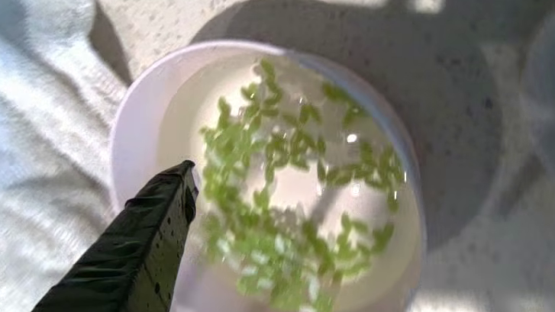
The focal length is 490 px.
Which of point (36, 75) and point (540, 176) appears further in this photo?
point (36, 75)

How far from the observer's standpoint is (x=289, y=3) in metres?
0.189

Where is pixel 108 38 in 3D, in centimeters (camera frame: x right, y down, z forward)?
(-7.0, -4.9, 22.5)

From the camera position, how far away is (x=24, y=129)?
230 mm

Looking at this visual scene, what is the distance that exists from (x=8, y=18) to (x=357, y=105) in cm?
15.0

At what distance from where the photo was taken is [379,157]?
172 millimetres

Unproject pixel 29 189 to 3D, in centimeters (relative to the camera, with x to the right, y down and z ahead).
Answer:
(-10.6, 1.5, 23.0)

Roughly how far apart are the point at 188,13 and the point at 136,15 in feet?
0.078

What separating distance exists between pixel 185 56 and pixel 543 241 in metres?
0.147

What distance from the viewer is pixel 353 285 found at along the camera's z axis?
20.0 centimetres

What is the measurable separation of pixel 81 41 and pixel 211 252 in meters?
0.104

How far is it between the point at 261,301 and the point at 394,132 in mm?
107

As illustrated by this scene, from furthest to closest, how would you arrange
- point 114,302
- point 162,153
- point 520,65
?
point 162,153, point 520,65, point 114,302

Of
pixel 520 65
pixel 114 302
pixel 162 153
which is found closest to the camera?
pixel 114 302

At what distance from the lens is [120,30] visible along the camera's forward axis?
221mm

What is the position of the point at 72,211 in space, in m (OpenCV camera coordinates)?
(-0.089, 0.025, 0.229)

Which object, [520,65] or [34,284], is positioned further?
[34,284]

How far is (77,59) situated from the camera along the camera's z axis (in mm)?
225

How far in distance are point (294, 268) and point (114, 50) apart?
0.120m

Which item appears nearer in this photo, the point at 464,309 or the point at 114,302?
the point at 114,302

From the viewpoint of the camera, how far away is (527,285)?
0.606ft

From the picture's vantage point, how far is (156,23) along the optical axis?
0.700ft

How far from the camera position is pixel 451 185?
0.607 feet
